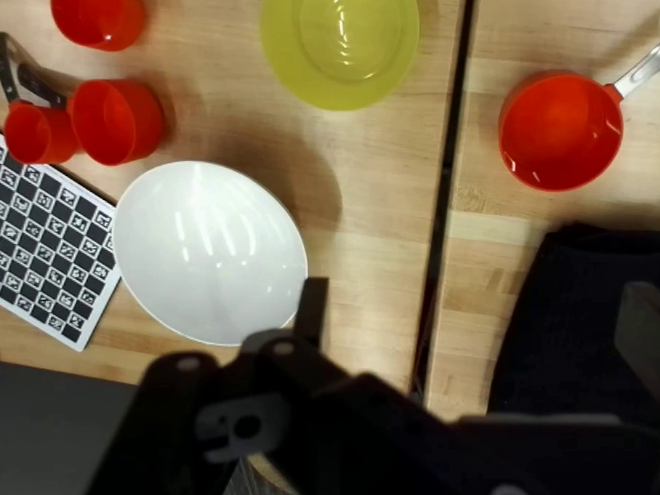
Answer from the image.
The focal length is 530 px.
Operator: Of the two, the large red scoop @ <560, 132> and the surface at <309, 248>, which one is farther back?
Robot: The surface at <309, 248>.
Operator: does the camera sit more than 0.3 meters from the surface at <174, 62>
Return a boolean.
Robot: True
